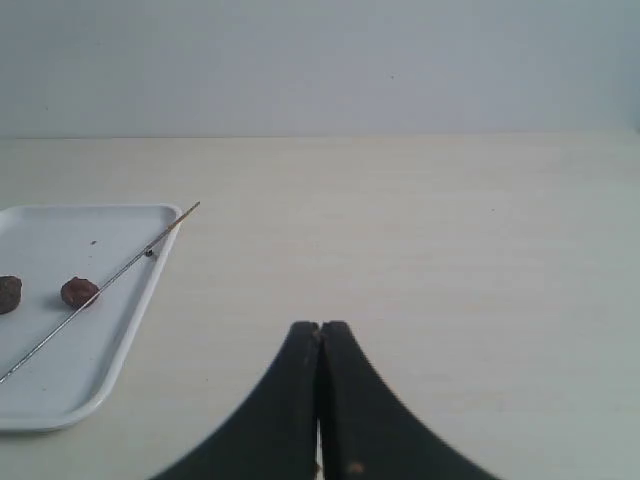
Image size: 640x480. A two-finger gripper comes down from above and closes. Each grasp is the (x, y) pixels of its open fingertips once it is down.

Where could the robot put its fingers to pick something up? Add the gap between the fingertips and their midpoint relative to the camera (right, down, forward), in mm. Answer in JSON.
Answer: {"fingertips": [[37, 302], [128, 296]], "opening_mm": 68, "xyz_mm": [-182, 62, 385]}

